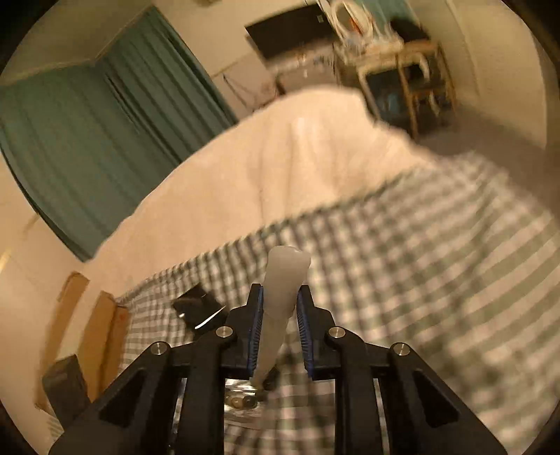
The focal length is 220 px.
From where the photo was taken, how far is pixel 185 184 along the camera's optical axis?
42.6 cm

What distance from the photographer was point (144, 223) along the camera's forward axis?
16.99 inches

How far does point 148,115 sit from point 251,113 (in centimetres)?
113.2

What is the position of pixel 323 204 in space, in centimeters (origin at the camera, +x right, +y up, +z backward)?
(4.9, 3.3, -23.2)

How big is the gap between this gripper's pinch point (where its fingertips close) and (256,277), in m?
0.105

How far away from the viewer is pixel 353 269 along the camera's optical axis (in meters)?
0.182

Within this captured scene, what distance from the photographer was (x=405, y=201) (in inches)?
6.88

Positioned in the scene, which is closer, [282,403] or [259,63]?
[282,403]

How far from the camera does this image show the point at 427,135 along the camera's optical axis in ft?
4.214

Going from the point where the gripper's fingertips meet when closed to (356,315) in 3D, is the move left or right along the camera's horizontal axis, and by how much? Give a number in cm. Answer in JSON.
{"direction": "right", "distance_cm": 5.9}

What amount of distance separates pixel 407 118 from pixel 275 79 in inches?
49.56

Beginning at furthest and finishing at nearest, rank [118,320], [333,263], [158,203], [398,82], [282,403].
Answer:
[398,82], [158,203], [118,320], [333,263], [282,403]

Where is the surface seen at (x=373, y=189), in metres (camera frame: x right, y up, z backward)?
(0.100, 0.048, -0.209)

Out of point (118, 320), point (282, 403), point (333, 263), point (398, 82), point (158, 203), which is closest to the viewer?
point (282, 403)

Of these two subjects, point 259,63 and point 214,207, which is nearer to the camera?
point 214,207

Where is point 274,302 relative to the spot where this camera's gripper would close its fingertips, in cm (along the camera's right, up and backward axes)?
(-0.4, -0.1, 1.3)

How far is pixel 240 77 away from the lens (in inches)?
62.75

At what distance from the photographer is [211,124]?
1.908m

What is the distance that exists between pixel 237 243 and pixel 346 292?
0.495 ft

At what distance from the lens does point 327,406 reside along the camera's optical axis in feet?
0.388

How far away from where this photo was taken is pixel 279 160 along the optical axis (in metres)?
0.333

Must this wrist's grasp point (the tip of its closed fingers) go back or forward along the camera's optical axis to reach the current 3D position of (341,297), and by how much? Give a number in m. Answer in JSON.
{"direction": "forward", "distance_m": 0.041}

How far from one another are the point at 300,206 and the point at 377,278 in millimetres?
130

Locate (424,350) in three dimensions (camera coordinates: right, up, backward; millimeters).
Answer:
(92, -74, -99)

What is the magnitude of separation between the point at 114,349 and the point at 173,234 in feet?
0.821

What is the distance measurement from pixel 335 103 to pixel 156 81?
2.160 metres
